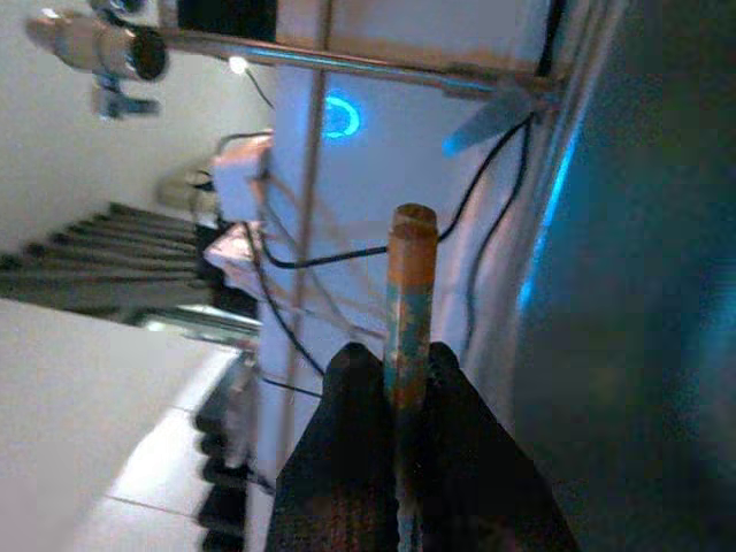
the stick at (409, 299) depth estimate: 73 mm
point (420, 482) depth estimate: 76 mm
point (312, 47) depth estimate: 359 mm
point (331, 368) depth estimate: 85 mm
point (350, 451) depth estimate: 64 mm
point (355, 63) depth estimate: 350 mm
